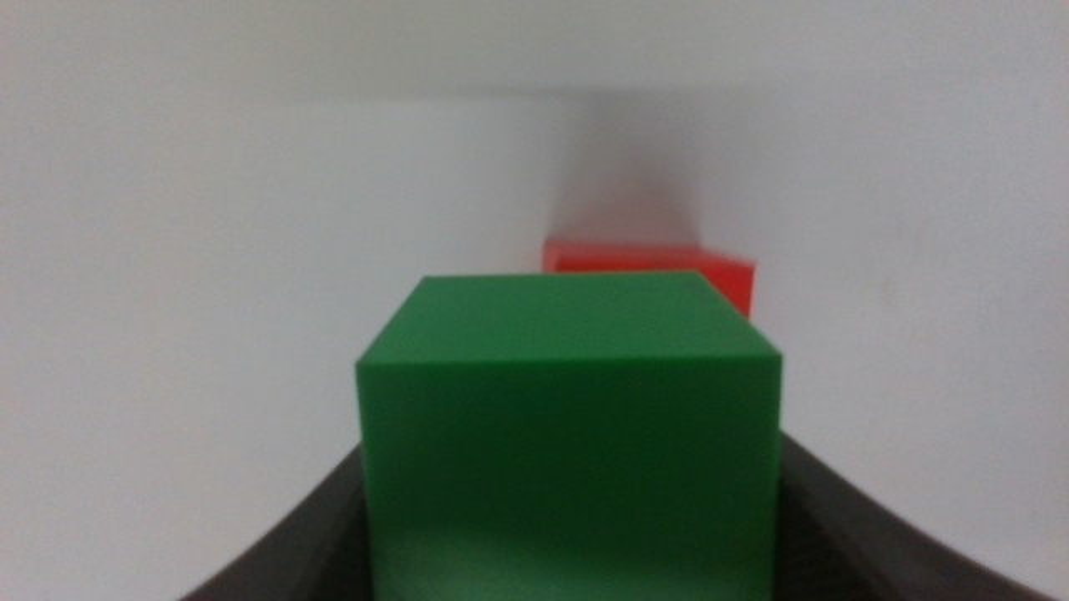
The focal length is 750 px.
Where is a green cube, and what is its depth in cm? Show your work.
Pixel: (570, 393)
Opposite edges: (363, 436), (777, 436)
Size in pixels = 777 − 363 = 414 px
True size ≈ 5.4 cm
Distance = focal length × true size / size in pixels = 750 × 5.4 / 414 = 9.8 cm
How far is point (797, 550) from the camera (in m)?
0.089
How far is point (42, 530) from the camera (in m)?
0.243
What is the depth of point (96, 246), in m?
0.229
